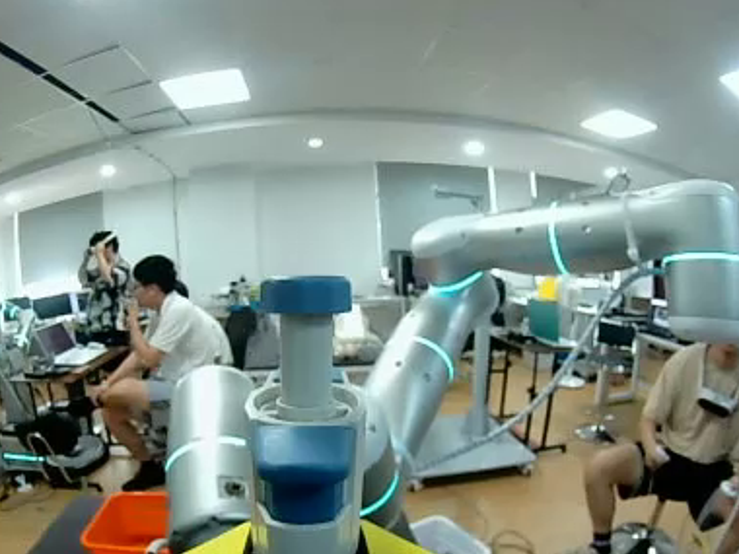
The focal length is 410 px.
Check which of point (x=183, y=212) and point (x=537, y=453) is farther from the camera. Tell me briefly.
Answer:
Point (x=183, y=212) is deeper.
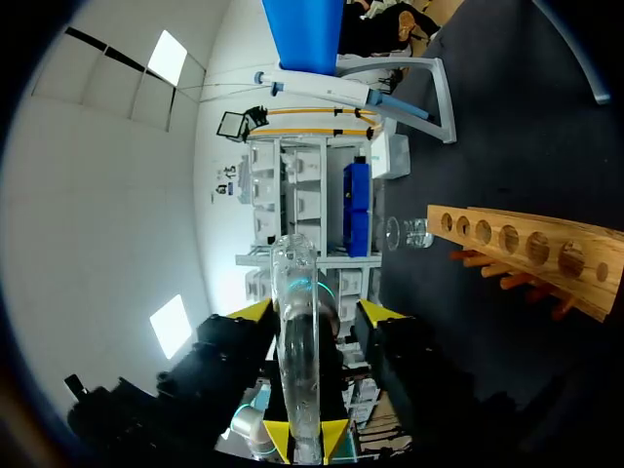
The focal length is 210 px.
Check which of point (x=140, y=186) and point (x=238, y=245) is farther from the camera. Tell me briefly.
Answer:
Point (x=238, y=245) is deeper.
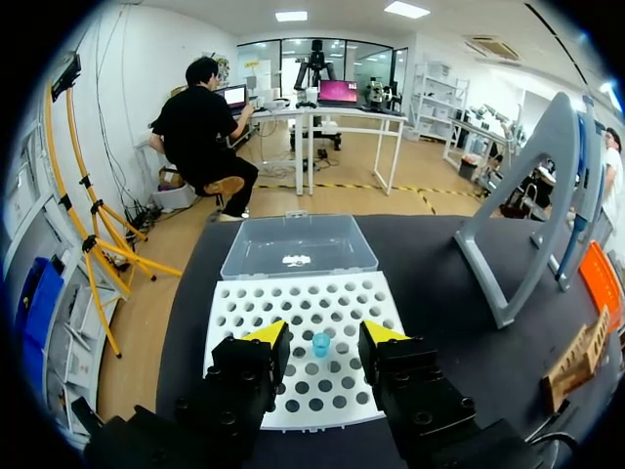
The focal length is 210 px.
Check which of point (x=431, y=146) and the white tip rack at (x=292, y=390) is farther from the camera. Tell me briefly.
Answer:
Point (x=431, y=146) is deeper.
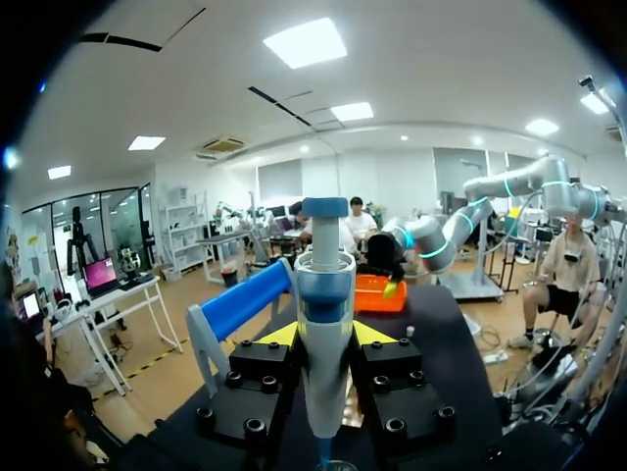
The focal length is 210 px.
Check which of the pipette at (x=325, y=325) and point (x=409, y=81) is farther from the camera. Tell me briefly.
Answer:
Point (x=409, y=81) is deeper.
